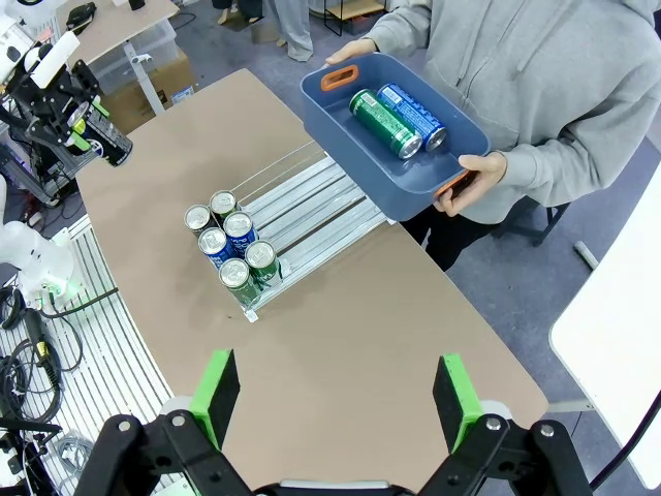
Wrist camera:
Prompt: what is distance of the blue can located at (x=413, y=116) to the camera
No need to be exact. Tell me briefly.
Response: About 589 mm from the camera.

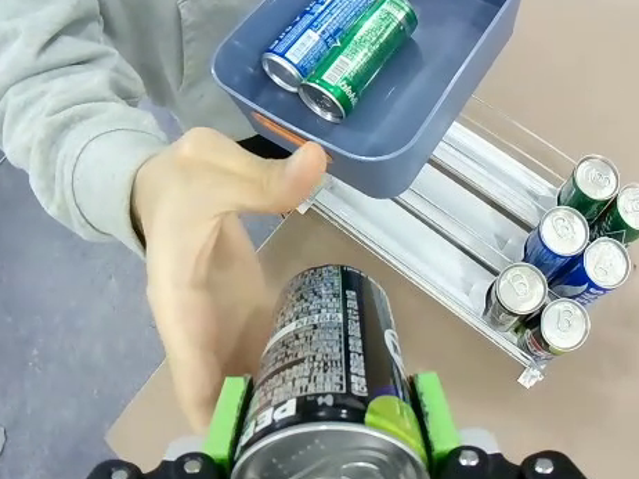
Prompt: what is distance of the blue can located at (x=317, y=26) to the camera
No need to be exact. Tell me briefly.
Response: About 445 mm from the camera.

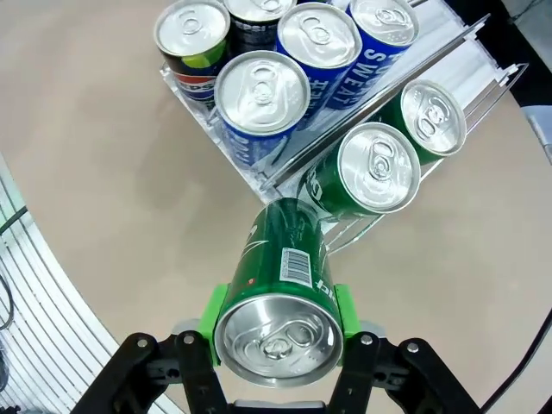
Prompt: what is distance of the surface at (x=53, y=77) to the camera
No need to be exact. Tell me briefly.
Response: About 288 mm from the camera.

